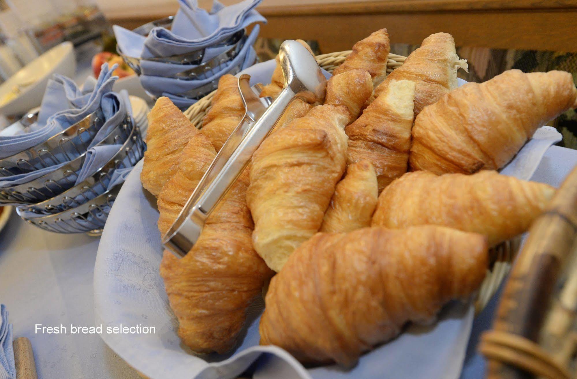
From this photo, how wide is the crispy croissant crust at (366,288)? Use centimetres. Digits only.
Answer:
6.6
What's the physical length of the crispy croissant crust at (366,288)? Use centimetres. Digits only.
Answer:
14.0
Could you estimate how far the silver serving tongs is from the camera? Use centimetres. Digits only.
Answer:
32.8
